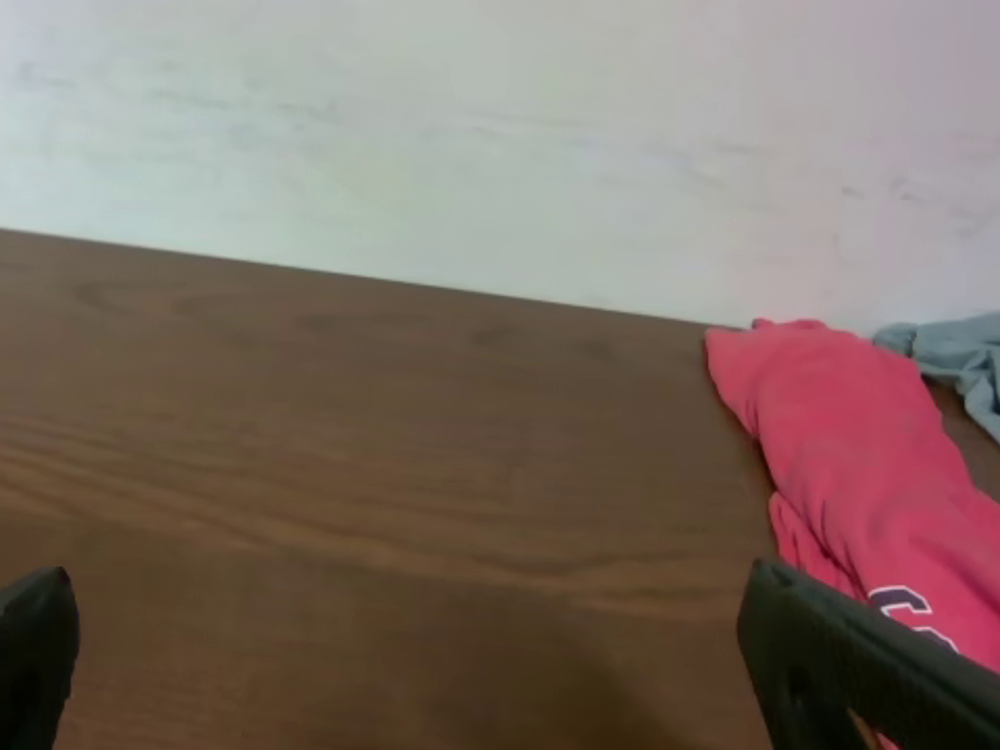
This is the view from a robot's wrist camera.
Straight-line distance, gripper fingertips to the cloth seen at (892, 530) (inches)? 13.6 in.
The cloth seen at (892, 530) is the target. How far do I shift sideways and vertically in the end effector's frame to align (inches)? 9.6 in to the right and 5.5 in down.
